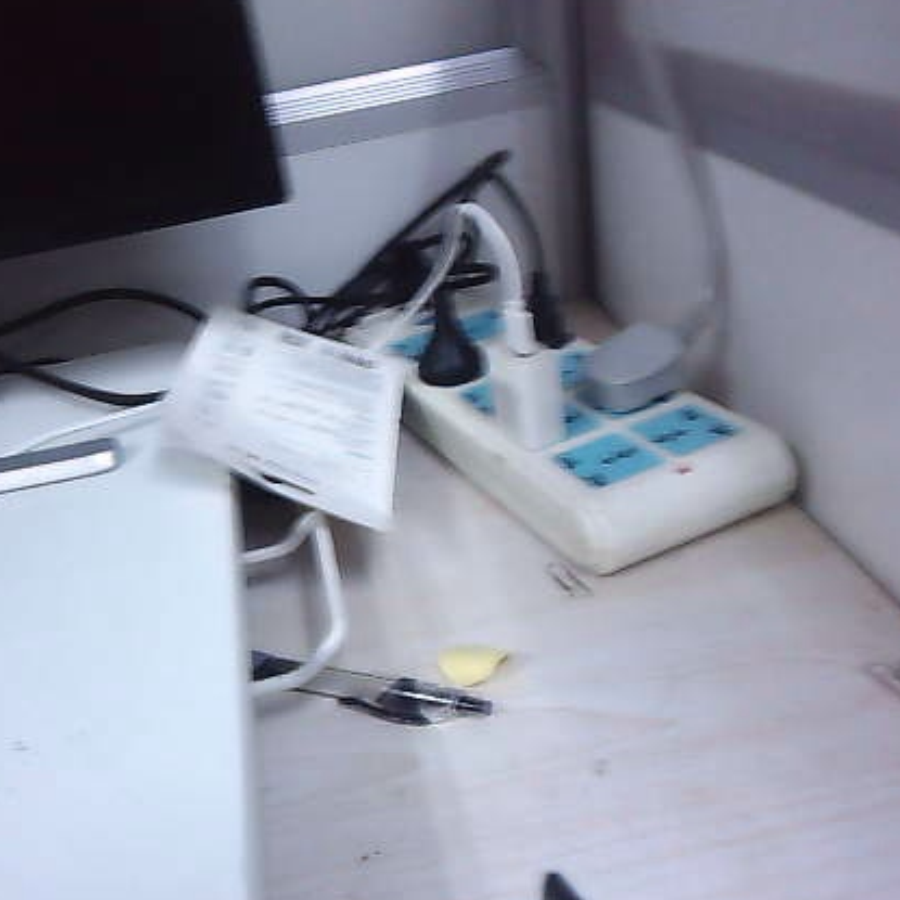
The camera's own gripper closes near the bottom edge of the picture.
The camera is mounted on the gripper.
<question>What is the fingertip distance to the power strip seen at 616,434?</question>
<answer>36.1 cm</answer>
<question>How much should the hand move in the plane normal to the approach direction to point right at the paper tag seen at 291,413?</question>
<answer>2.3 cm left; 11.7 cm down</answer>
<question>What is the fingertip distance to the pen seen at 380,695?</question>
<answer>27.1 cm</answer>
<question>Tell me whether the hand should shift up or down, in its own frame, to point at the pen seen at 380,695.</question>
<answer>down</answer>
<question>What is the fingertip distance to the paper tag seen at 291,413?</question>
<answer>36.4 cm</answer>
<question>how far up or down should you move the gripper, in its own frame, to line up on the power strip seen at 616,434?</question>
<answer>11.5 cm down</answer>
